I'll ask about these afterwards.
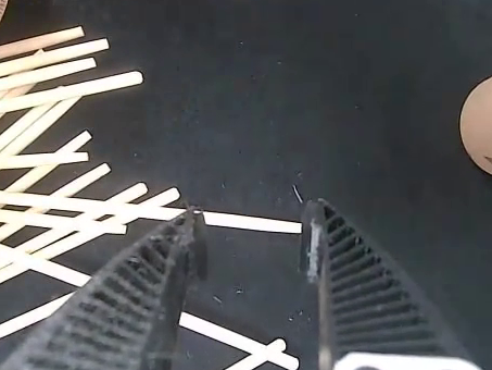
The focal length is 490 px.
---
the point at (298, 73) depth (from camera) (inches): 9
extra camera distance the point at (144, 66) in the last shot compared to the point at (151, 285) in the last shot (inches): 5
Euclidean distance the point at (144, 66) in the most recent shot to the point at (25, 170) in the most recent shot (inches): 3
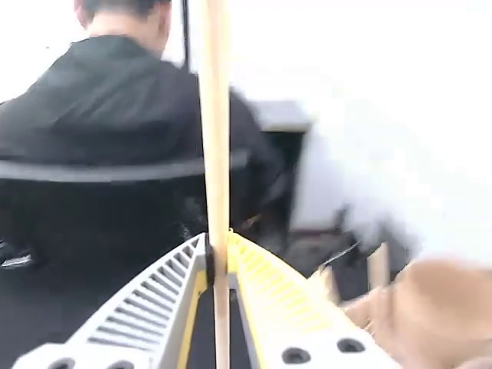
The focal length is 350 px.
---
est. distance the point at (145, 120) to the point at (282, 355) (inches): 18
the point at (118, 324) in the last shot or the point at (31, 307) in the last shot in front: point at (118, 324) in the last shot
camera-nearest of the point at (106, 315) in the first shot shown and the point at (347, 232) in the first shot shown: point at (106, 315) in the first shot shown
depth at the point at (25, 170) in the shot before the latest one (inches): 9
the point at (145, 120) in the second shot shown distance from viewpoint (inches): 20
